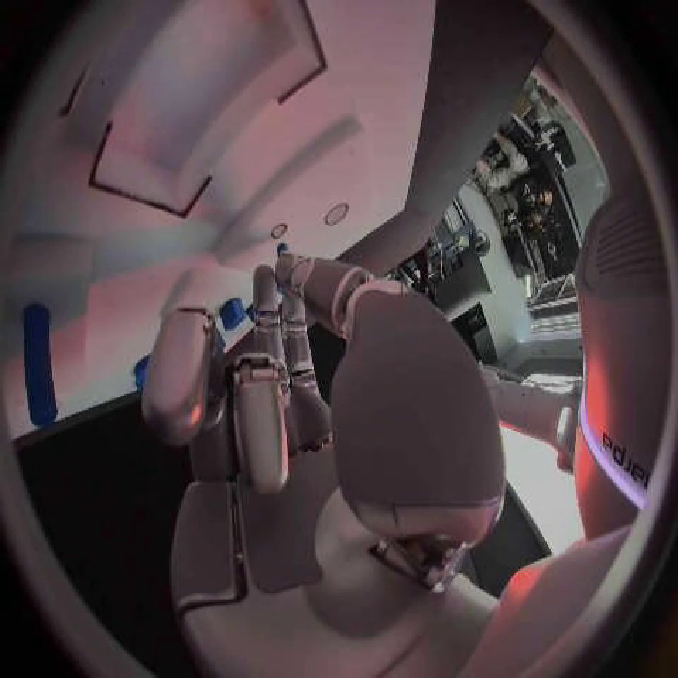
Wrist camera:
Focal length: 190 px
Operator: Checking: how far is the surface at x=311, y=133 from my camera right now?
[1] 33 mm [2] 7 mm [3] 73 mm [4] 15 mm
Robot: [3]
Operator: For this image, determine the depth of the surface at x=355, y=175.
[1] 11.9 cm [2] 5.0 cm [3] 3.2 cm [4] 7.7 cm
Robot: [1]
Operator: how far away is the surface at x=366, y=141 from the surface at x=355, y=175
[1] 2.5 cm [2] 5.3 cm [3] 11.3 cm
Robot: [1]
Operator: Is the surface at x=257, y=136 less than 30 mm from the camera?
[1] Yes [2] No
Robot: [2]
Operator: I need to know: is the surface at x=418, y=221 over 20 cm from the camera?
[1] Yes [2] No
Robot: [1]
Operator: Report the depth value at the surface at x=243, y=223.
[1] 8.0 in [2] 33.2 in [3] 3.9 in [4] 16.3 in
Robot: [3]
